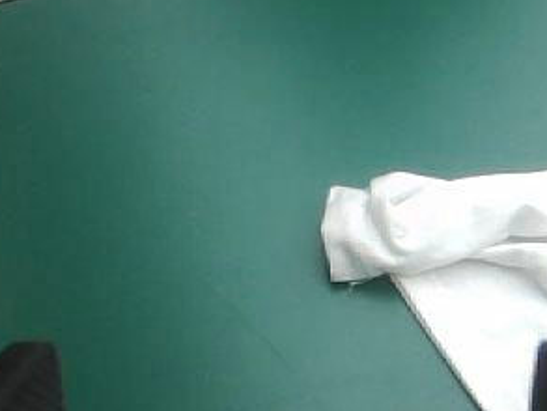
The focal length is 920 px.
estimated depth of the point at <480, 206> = 0.519 m
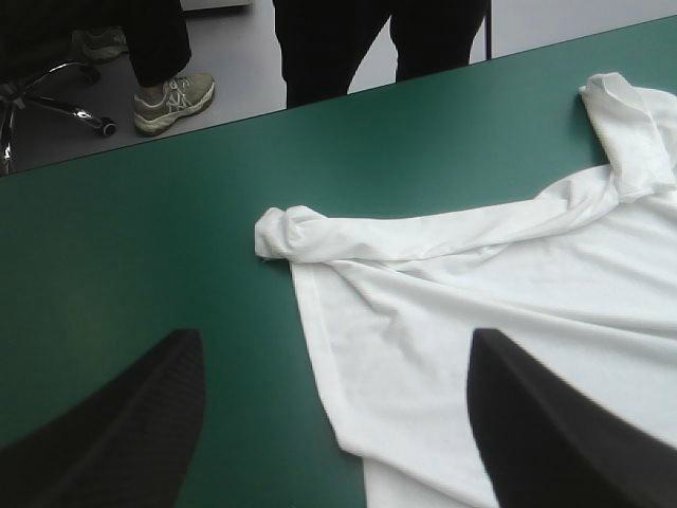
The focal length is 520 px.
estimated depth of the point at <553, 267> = 0.516 m
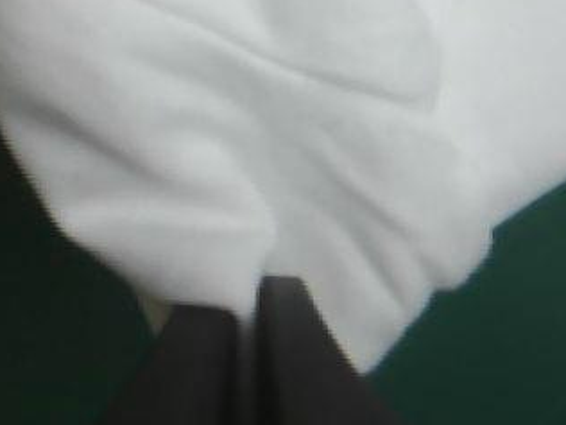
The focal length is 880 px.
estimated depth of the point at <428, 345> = 0.196 m
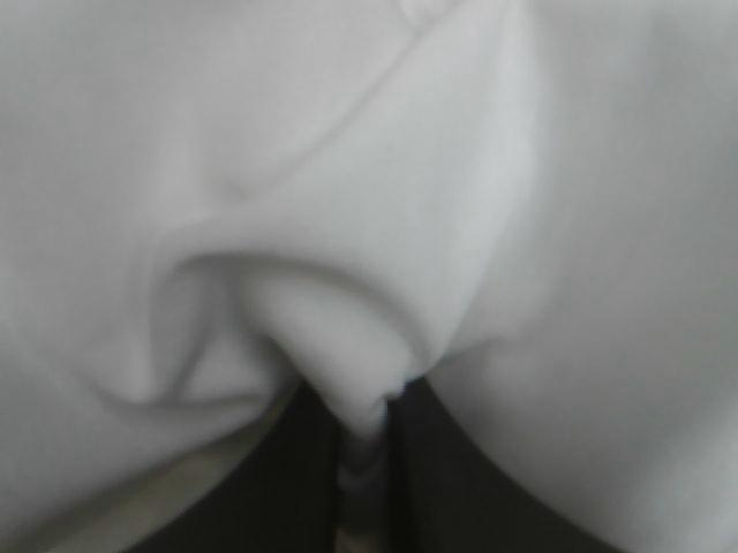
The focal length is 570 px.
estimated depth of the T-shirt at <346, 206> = 0.094 m
